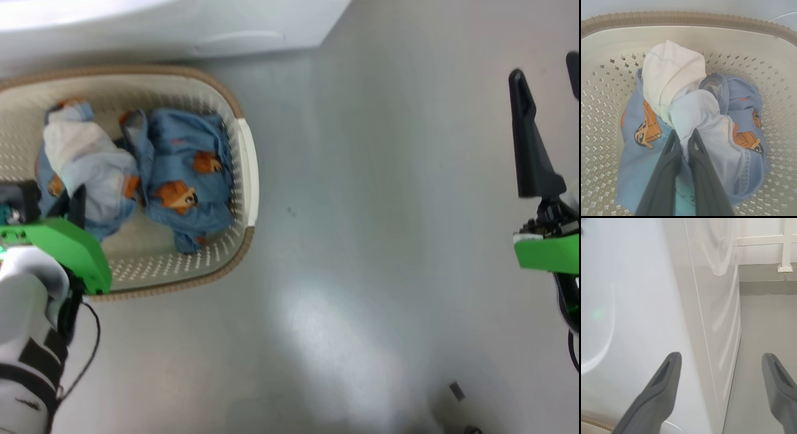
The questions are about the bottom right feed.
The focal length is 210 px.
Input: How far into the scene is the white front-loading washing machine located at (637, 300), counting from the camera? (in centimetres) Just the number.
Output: 23
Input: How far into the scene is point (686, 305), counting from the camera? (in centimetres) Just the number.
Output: 23
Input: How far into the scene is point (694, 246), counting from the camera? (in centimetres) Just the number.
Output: 25
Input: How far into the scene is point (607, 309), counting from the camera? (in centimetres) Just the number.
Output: 27
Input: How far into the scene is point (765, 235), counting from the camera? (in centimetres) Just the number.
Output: 96
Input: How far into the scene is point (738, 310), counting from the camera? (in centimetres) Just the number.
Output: 68
